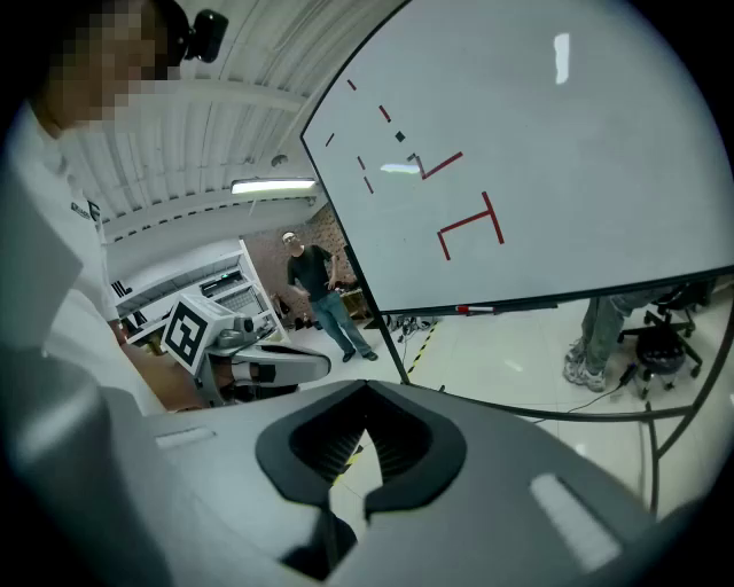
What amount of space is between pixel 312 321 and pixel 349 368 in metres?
3.15

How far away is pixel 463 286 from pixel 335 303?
1.77m

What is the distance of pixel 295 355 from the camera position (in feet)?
0.61

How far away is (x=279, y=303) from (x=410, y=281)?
573.2cm

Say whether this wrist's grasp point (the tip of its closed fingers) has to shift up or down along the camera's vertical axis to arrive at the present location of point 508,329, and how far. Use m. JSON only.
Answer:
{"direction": "down", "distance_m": 0.315}

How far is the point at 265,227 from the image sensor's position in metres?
2.86

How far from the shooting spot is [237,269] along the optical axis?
2279 millimetres

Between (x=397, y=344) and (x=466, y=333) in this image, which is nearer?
(x=466, y=333)

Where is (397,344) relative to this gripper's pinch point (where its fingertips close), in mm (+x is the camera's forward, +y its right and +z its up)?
(2225, 403, -644)

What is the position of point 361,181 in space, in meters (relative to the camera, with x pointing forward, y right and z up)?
(0.517, -0.023, 0.376)

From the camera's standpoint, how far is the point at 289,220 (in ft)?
10.43

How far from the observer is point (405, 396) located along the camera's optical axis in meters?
0.08

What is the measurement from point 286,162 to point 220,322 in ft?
7.47

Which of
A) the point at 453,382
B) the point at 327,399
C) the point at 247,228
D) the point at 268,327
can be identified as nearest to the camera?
the point at 327,399

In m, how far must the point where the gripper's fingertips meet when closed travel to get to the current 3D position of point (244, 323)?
0.18

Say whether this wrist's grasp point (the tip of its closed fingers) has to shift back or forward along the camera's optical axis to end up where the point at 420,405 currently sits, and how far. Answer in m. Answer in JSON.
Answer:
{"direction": "back", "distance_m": 0.034}

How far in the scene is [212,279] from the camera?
1996 millimetres

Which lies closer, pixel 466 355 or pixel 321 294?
pixel 466 355

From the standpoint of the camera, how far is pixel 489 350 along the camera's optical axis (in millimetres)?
1413

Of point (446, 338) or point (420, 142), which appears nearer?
point (420, 142)

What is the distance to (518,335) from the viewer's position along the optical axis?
4.424 ft

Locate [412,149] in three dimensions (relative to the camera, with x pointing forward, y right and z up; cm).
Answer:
(36.4, 11.3, 37.6)

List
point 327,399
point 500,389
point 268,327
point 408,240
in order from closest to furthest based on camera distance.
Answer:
point 327,399 → point 408,240 → point 500,389 → point 268,327

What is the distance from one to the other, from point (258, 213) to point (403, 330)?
3251 mm

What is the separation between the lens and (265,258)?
4.68 meters

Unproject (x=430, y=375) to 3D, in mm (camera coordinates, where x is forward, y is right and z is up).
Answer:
(1508, 588, -772)

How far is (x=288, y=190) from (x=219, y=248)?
73.04 inches
